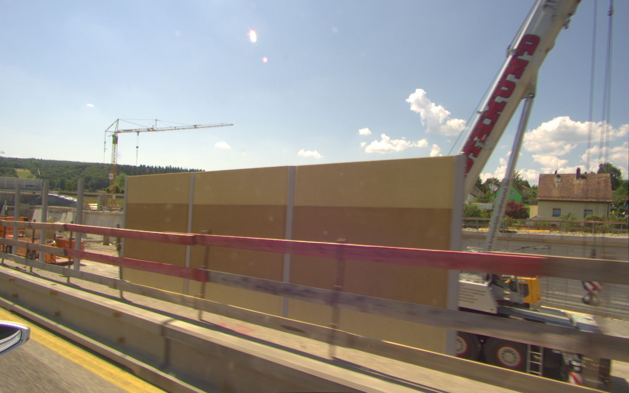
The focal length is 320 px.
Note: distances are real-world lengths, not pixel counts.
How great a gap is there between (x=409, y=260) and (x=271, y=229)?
4615 mm

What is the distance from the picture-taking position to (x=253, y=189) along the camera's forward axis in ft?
36.9

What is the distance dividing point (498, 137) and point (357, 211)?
6.93 m

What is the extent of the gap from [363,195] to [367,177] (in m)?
0.50

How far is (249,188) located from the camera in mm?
11343

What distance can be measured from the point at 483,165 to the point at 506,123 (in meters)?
1.65

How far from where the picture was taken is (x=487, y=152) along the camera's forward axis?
1216cm

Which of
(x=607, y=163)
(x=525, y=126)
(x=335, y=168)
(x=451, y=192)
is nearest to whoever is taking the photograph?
(x=451, y=192)

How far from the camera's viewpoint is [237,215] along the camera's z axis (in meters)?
11.6

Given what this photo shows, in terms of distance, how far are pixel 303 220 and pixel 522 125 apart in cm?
878

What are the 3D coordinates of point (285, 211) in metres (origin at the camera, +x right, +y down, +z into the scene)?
(-0.94, 0.27, 10.44)

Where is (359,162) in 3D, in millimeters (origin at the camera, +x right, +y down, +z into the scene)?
(1261, -1081, 9124)

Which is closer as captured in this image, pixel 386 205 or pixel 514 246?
pixel 386 205

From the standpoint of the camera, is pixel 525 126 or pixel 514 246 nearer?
pixel 525 126

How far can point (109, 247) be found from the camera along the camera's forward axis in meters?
42.9

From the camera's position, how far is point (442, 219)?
7.86 meters

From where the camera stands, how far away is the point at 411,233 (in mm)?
8258

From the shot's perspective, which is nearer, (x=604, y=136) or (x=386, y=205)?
(x=386, y=205)

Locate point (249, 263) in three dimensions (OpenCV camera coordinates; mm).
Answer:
(-2274, 2051, 11206)

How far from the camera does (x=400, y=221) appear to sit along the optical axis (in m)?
8.43

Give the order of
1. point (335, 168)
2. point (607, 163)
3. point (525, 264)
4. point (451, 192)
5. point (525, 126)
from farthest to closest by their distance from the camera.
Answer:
point (525, 264)
point (525, 126)
point (607, 163)
point (335, 168)
point (451, 192)

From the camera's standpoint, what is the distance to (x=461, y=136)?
13051 mm

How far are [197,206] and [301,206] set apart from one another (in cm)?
499
